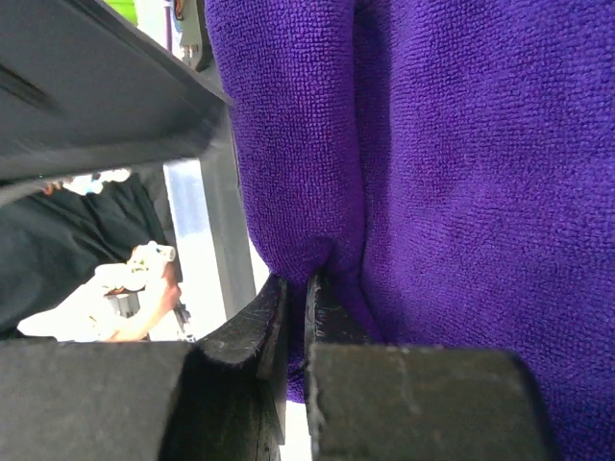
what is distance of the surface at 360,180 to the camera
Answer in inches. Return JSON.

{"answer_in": 4.8}

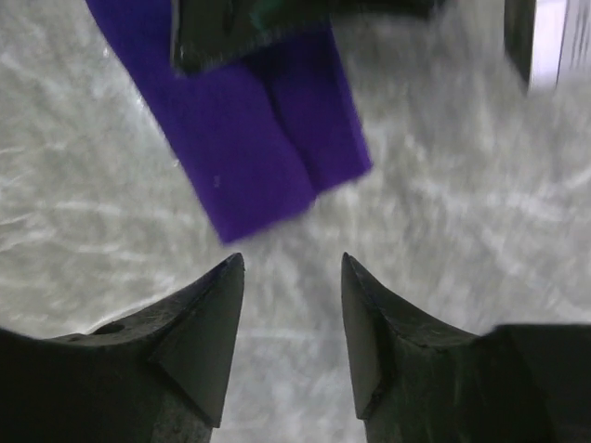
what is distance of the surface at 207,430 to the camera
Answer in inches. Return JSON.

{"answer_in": 3.9}

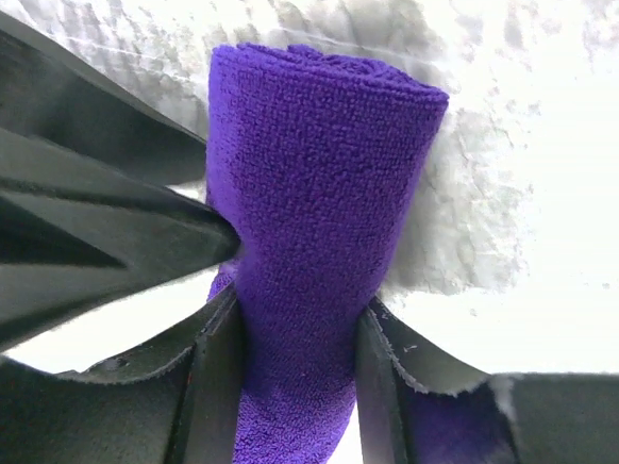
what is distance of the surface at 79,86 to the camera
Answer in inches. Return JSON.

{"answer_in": 5.3}

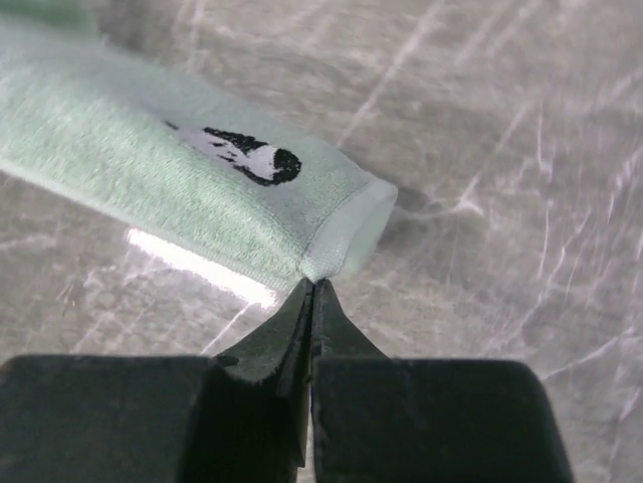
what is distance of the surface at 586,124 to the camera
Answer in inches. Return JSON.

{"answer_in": 12.6}

